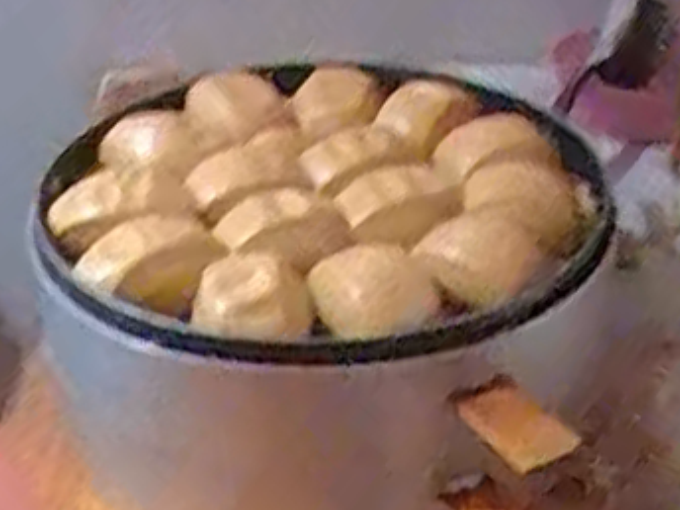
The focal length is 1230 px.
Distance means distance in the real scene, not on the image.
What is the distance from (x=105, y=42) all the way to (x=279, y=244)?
0.687 metres

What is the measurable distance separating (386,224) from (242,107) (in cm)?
23.5

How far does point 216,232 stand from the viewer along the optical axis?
95.6 cm

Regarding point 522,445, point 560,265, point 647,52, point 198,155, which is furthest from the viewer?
point 647,52

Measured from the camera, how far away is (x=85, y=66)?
1550 mm

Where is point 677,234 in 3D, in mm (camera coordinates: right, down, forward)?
(337, -21, 1211)

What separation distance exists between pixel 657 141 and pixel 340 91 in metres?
0.454

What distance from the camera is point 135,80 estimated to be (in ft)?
4.976

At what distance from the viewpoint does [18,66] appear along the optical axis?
1.581 m

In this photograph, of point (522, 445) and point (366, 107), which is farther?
point (366, 107)

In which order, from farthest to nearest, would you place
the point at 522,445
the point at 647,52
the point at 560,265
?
the point at 647,52
the point at 560,265
the point at 522,445

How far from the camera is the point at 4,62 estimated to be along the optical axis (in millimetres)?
1585

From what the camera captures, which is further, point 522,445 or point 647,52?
point 647,52

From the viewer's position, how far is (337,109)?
1138 millimetres

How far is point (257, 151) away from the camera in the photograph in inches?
41.83

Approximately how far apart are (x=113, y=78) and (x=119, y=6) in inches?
3.47

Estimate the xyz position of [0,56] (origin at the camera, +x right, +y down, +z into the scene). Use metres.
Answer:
(-0.433, -0.254, 1.577)

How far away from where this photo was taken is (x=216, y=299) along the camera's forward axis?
836mm

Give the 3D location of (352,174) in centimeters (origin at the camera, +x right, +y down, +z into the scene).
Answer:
(1.1, -6.6, 101.3)

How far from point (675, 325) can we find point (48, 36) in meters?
0.870

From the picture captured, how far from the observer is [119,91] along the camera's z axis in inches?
60.47

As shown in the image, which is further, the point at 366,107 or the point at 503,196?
the point at 366,107

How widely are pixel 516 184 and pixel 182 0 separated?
670 millimetres
